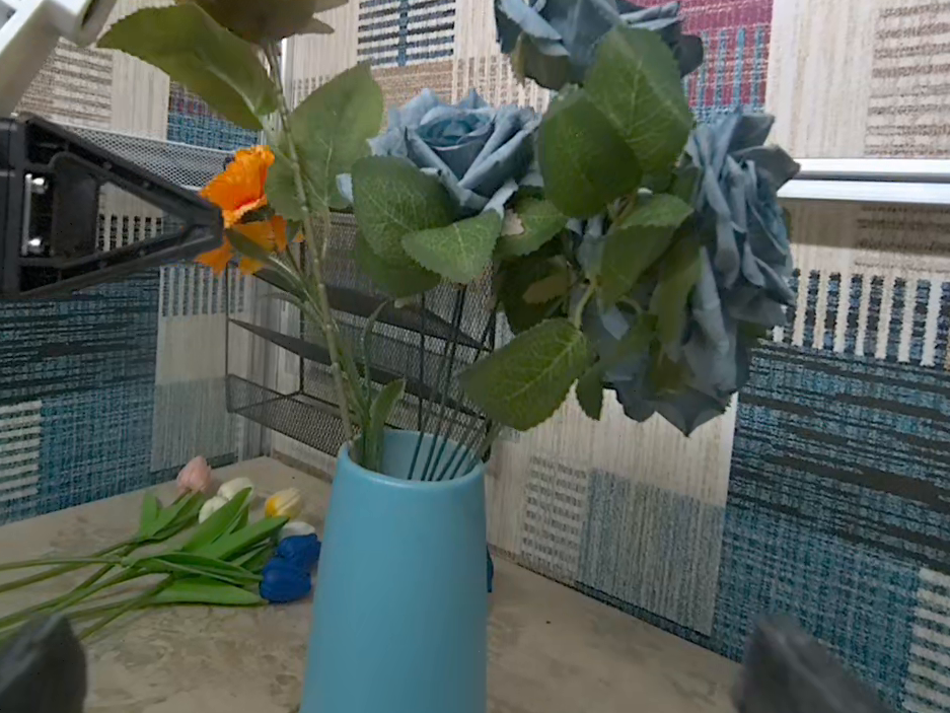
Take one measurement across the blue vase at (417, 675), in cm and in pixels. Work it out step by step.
True size ≈ 8.1 cm
Opposite edges: (307, 670), (485, 679)
Size in pixels = sqrt((485 - 307)^2 + (679 - 670)^2) = 178 px
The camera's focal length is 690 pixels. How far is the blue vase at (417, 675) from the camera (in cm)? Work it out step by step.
Distance = focal length * true size / size in pixels = 690 * 8.1 / 178 = 31.4 cm
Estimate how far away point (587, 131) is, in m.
0.225
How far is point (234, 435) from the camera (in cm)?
100.3
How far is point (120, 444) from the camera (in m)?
0.872
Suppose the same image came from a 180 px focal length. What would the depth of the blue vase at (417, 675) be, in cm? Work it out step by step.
Distance = focal length * true size / size in pixels = 180 * 8.1 / 178 = 8.2 cm
